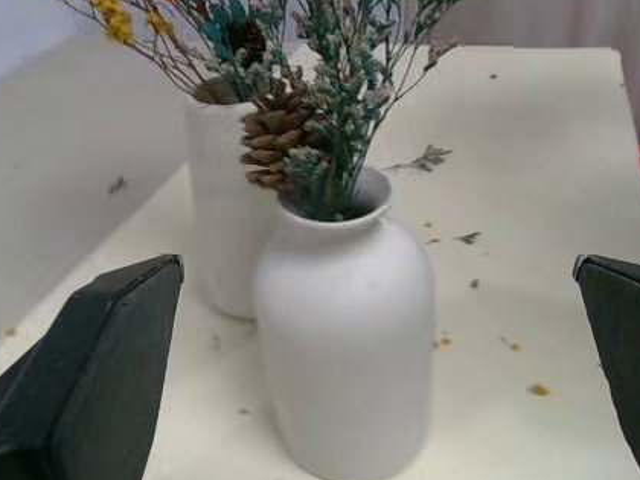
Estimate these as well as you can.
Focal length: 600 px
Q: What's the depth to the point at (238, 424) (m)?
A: About 0.307 m from the camera.
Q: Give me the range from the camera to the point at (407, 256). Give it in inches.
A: Approximately 9.1 in.
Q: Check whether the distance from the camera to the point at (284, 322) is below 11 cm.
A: Nope
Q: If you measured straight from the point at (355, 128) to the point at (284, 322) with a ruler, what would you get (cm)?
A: The distance is about 8.1 cm.
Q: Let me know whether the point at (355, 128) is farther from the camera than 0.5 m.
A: Nope
